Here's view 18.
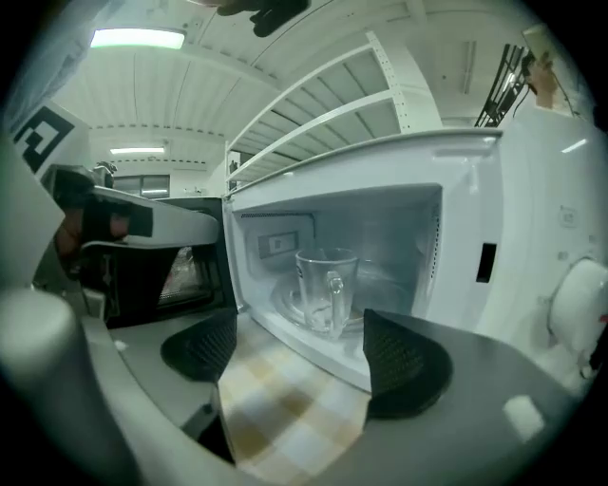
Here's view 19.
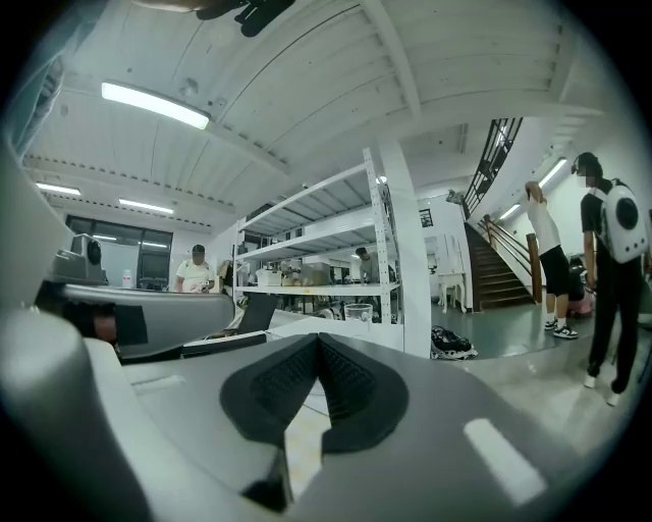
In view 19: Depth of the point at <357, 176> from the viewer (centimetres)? 107.5
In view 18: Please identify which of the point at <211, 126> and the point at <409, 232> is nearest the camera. point at <409, 232>
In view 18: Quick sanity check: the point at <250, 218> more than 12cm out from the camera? Yes.
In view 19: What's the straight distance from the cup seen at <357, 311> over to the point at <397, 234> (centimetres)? 101.8
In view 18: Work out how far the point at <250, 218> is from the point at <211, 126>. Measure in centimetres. 332.8
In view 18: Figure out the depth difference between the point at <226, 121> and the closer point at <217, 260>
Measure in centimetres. 181.7
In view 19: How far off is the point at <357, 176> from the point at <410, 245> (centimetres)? 67.5
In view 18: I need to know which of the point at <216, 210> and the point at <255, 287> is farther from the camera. point at <255, 287>
